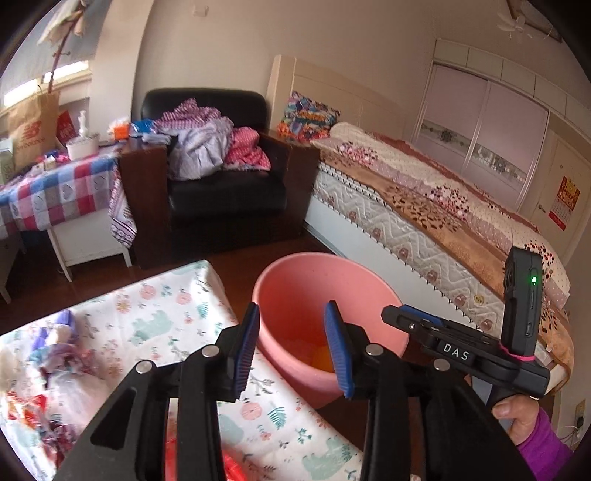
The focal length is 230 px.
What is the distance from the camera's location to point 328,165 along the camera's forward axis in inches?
42.47

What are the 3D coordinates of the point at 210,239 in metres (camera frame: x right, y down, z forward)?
(-0.378, -0.054, 0.986)

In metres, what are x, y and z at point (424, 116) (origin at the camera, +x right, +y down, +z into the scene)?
(1.802, -1.842, 2.332)

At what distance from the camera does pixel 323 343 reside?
18.69 inches

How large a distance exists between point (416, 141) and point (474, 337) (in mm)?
3281

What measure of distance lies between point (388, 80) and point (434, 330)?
2.601m

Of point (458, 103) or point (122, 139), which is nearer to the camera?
point (122, 139)

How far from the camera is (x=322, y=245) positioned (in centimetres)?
132.6

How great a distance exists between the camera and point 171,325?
0.254 metres

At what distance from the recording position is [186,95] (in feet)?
3.159

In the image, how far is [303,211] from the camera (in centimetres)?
124.0

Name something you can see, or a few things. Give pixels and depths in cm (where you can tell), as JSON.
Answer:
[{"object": "bed", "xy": [425, 207], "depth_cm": 83.5}, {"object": "pink bucket", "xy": [296, 289], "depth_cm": 38.3}, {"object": "floral cloth", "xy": [163, 318], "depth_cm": 25.7}, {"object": "black armchair", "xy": [222, 174], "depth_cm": 96.9}, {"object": "checked cloth", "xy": [55, 192]}]

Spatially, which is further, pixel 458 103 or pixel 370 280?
pixel 458 103

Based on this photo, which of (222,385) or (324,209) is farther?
(324,209)

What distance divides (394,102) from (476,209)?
186.9 centimetres

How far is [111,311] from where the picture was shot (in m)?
0.230

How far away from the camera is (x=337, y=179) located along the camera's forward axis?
1.059 m

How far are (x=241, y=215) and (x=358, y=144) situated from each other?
81.1 cm
